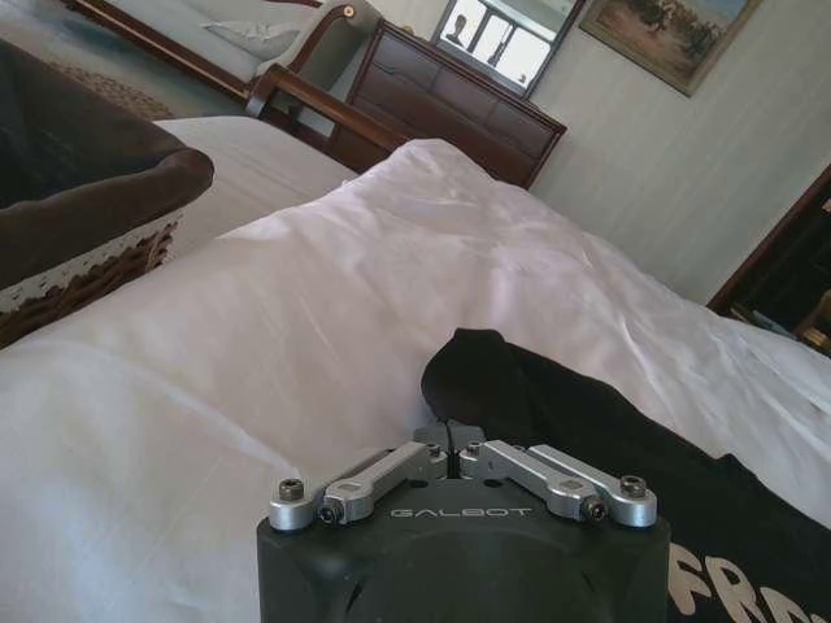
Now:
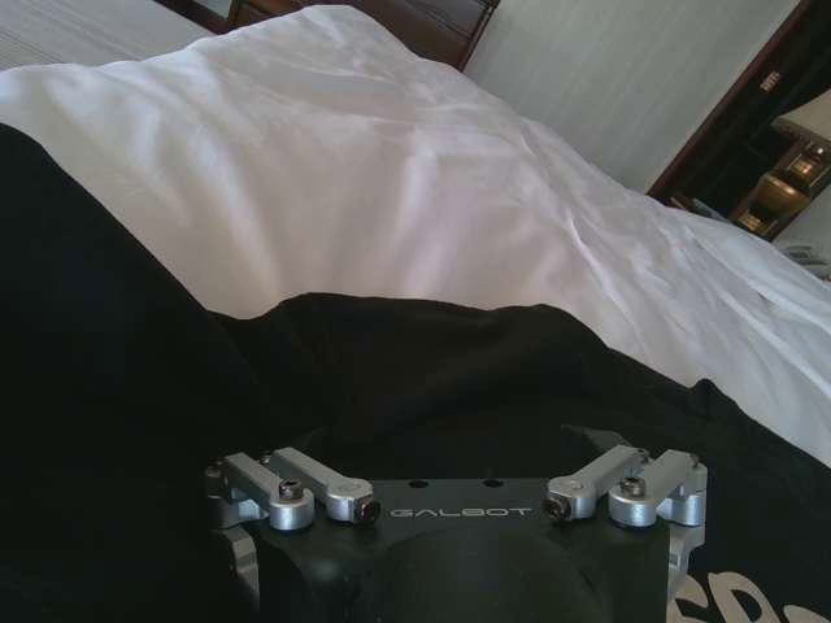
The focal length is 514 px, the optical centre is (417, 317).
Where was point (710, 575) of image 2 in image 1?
[707, 557]
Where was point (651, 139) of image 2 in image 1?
[712, 252]
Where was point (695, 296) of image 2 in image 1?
[734, 394]
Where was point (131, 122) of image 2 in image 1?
[341, 248]
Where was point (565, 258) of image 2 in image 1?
[616, 352]
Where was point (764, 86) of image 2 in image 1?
[826, 208]
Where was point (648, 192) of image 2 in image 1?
[708, 303]
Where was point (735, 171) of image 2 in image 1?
[801, 286]
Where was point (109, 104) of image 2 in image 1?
[328, 236]
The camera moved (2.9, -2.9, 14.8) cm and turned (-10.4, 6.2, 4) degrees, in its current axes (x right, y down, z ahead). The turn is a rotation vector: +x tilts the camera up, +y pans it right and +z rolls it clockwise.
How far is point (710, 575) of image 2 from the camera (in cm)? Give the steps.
Match in image 1: (707, 557)
Lens distortion: small
With the camera's turn undone = (707, 557) rotated by (10.4, -6.2, -4) degrees = (634, 426)
Disparity in y = 426 - 575 = -149 px
Pixels from centre = 426 - 317 = 109 px
Depth = (focal length · move down - pixels from centre · move ahead) / disparity = (514 · (-2.9) - 109 · 14.8) / (-149) = (-1490.6 - 1613.2) / (-149) = -3103.8 / (-149) = 20.8 cm
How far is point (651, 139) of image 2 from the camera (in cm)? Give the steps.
Match in image 1: (712, 252)
Lens distortion: small
With the camera's turn undone = (712, 252) rotated by (10.4, -6.2, -4) degrees = (644, 142)
Disparity in x = 644 - 651 = -7 px, too small to triangulate
Estimated depth ≈ 308.4 cm
